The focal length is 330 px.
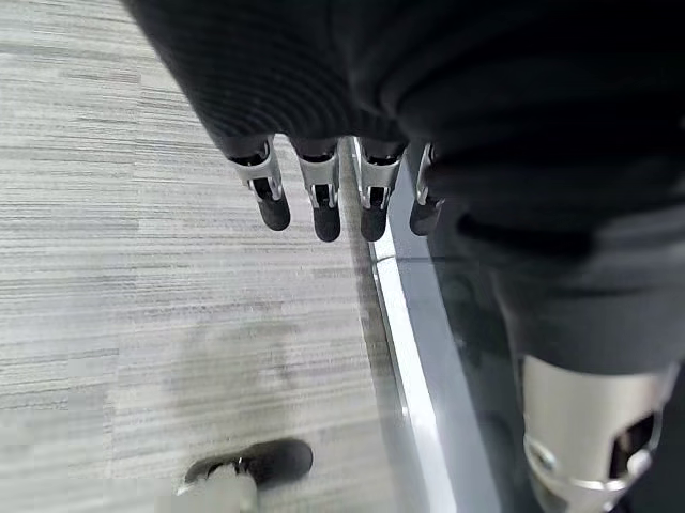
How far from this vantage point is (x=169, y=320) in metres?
0.503

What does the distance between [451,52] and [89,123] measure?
713 millimetres

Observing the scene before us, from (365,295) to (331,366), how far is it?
0.440ft

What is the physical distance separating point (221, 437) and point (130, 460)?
114mm

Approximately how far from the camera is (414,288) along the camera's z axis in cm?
49.2

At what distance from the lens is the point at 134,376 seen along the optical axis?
0.472 m

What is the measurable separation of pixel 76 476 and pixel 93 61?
0.668m

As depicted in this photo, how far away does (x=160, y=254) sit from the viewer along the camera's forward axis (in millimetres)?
525

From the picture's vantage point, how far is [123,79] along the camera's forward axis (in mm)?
597

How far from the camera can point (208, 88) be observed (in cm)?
6.8

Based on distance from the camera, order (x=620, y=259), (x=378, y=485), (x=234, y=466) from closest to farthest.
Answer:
1. (x=620, y=259)
2. (x=234, y=466)
3. (x=378, y=485)

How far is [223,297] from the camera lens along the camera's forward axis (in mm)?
529

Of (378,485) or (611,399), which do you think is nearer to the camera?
(611,399)

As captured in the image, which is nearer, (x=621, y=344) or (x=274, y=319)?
(x=621, y=344)

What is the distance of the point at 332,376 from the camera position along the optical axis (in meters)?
0.541

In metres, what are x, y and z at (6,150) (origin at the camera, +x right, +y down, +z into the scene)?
(-0.529, -0.194, 0.511)

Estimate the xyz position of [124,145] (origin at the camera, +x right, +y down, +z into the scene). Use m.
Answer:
(-0.377, -0.218, 0.562)

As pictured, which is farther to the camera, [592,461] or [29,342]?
[29,342]

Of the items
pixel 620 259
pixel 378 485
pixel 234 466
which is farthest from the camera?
pixel 378 485

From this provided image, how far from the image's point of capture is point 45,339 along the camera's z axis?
0.458m

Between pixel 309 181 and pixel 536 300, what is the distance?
114 millimetres

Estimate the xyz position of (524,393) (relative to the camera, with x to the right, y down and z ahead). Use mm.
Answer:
(42, 28, 80)

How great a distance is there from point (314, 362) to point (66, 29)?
743 mm
